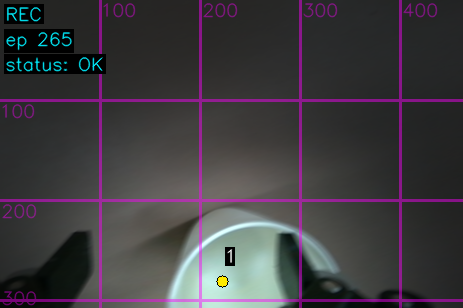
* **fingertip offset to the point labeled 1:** Right: 2.2 centimeters, then down: 4.3 centimeters, then forward: 4.4 centimeters.
